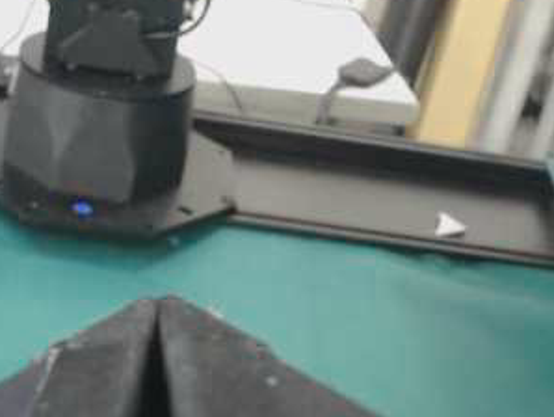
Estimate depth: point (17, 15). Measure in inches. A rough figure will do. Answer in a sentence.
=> The range from the camera to point (17, 15) is 43 inches.
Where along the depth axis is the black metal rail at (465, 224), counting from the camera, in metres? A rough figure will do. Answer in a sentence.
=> The black metal rail at (465, 224) sits 0.88 metres from the camera.
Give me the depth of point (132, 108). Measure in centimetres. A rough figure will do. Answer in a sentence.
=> The camera sees point (132, 108) at a depth of 74 centimetres.
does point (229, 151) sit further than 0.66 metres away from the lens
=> yes
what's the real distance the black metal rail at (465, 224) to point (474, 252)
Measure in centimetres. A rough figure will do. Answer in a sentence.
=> The vector from the black metal rail at (465, 224) to point (474, 252) has a length of 5 centimetres.
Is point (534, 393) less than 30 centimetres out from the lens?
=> no
